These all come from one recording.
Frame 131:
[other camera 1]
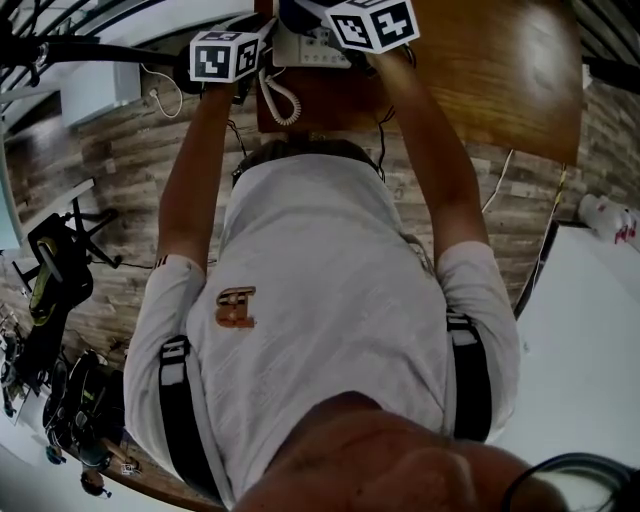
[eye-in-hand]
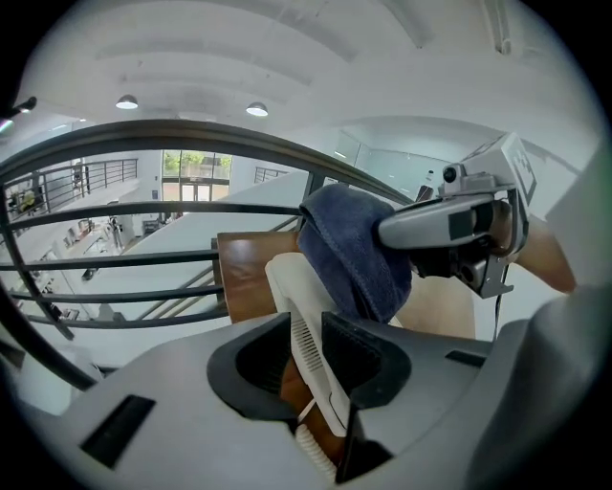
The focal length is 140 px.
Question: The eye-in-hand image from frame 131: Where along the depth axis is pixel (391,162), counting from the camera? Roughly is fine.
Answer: About 3.89m.

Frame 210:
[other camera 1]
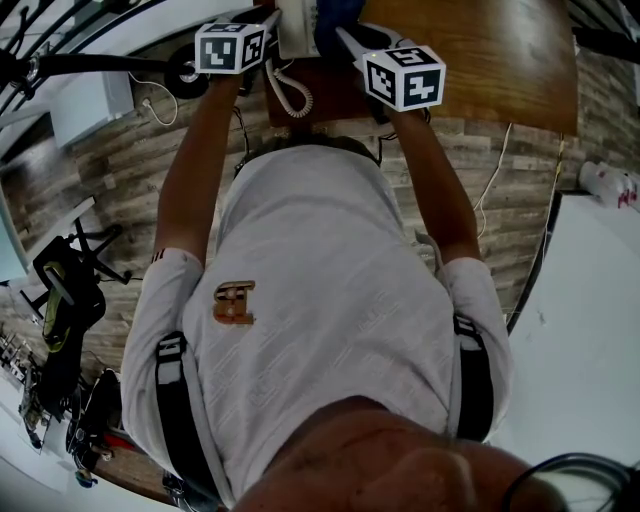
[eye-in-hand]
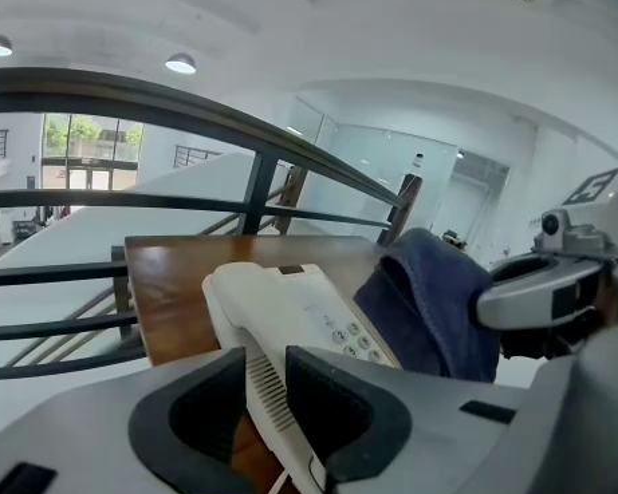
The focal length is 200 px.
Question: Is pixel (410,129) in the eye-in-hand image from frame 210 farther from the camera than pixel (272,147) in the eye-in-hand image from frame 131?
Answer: Yes.

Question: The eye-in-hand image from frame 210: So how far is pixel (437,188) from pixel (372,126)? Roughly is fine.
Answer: About 2.07m.

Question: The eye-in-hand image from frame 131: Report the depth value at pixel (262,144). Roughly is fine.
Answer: About 0.33m.

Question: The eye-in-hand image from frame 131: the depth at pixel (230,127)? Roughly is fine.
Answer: About 0.27m.

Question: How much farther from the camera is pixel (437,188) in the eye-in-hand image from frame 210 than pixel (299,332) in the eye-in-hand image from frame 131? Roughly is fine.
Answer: 3.74m.

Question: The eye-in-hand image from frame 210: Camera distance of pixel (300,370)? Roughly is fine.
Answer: About 0.09m.

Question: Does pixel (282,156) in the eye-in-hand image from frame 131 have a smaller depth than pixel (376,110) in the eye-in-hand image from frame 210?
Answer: Yes.

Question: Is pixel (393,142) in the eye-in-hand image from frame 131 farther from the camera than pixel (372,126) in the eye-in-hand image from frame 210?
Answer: No.

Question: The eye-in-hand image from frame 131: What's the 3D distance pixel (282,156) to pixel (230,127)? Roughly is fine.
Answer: About 0.16m.

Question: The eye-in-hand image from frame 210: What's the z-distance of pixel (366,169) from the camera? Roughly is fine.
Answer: About 4.67m.

